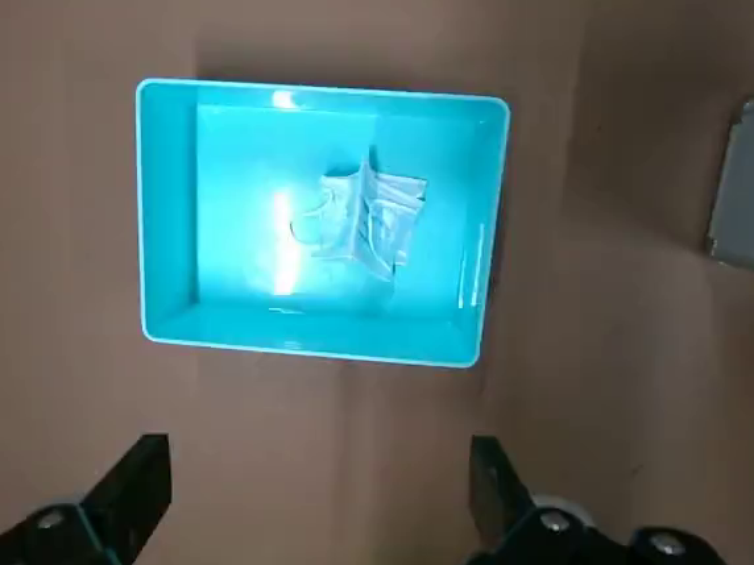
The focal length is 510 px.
Query: Checking alignment with the used mask: does the arm go left or right?
Result: Right.
Query: how far is the blue box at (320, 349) away from the gripper tips
Use inches.
Result: 13.1 in.
Query: Estimate the distance from the camera to the used mask. Use inches.
Result: 20.9 in.
